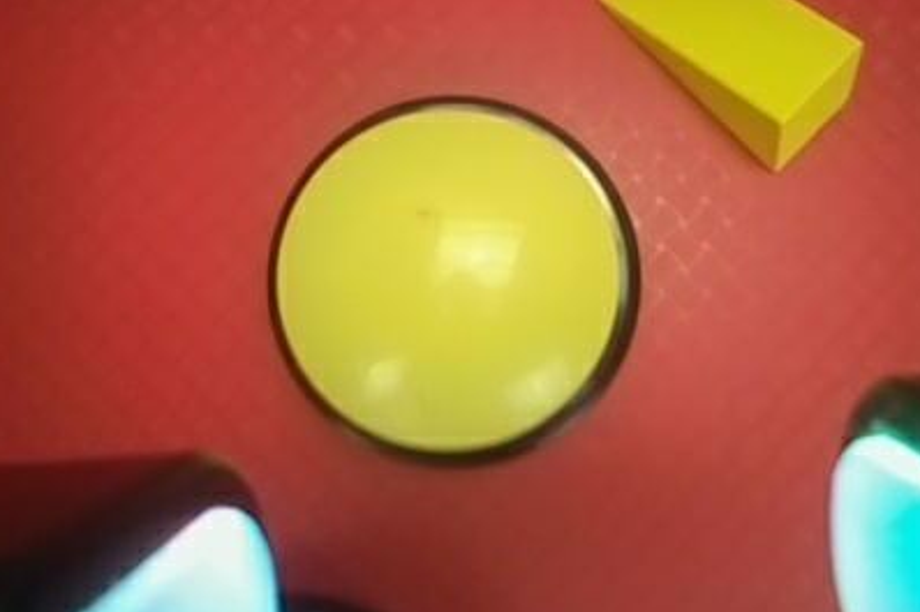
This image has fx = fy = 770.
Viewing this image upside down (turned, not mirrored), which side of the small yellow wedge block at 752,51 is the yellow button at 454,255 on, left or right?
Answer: Right.
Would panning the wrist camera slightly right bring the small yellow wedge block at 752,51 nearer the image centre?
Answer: Yes.
